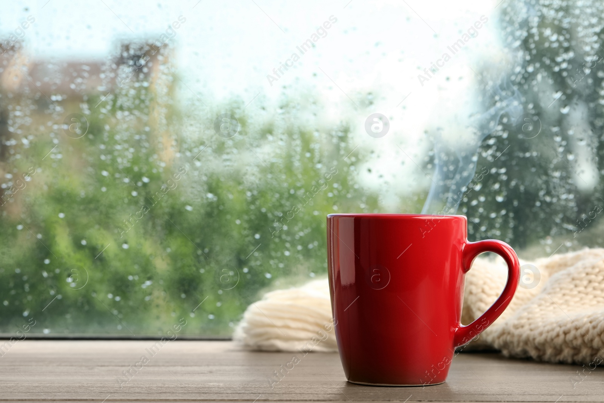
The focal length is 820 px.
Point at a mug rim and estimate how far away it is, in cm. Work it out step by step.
Position in the image: (394, 215)
Endpoints: (327, 215), (466, 216)
Apparent size = √((466 - 327)² + (216 - 215)²) = 139 px
Physical size ≈ 8.4 cm
Distance from the camera = focal length · physical size / apparent size = 820 · 8.4 / 139 = 49.6 cm
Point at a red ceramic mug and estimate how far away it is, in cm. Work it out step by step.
Position in the image: (403, 294)
Endpoints: (382, 384), (423, 215)
Apparent size = √((423 - 382)² + (384 - 215)²) = 174 px
Physical size ≈ 10.5 cm
Distance from the camera = focal length · physical size / apparent size = 820 · 10.5 / 174 = 49.5 cm
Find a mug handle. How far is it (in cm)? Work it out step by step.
Position in the image: (503, 298)
Endpoints: (469, 342), (500, 240)
Apparent size = √((500 - 469)² + (342 - 240)²) = 107 px
Physical size ≈ 6.5 cm
Distance from the camera = focal length · physical size / apparent size = 820 · 6.5 / 107 = 49.8 cm
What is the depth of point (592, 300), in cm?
64.1
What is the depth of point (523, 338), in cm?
61.7
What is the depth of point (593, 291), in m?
0.648
